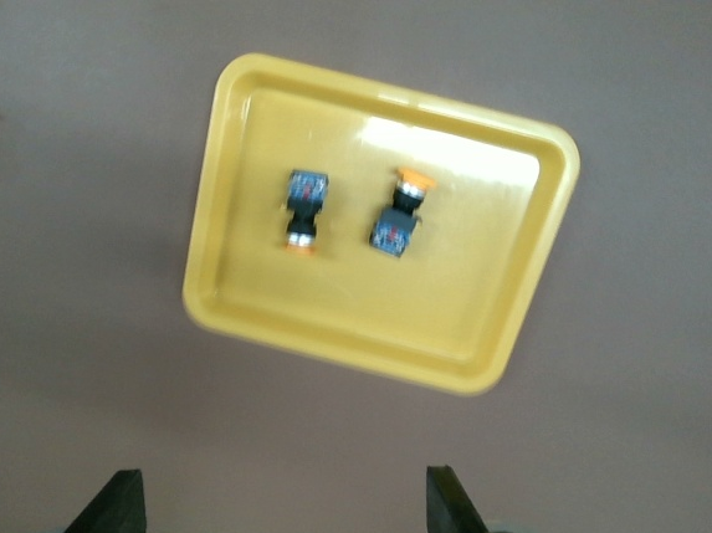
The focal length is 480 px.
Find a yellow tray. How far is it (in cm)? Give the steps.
Location: (431, 316)
Endpoints: (200, 182), (542, 268)
Span in the image = sqrt((542 - 200)^2 + (268 - 182)^2) = 353 px
Real span: about 33.5 cm
Distance = focal length * real span / span in the image = 480 * 33.5 / 353 = 45.6 cm
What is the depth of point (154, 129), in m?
0.477
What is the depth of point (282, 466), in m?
0.562
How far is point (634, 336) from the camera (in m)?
0.479
